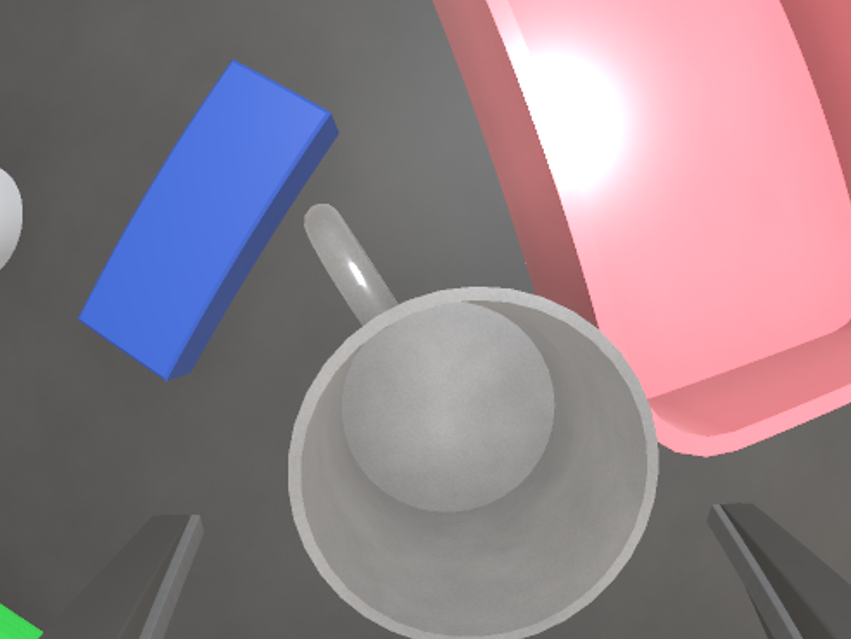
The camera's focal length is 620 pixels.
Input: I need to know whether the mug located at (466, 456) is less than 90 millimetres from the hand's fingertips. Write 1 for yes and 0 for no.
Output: 0
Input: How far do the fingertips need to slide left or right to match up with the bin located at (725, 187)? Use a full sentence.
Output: In the left-right direction, the bin is displaced from the claw by 122 millimetres right.
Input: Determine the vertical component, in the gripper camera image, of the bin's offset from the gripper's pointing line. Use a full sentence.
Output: Relative to where the jaws point in the wrist view, the bin is 42 millimetres up.
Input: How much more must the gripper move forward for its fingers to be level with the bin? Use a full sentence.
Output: The along-axis distance from the fingertips to the bin works out to 153 millimetres.
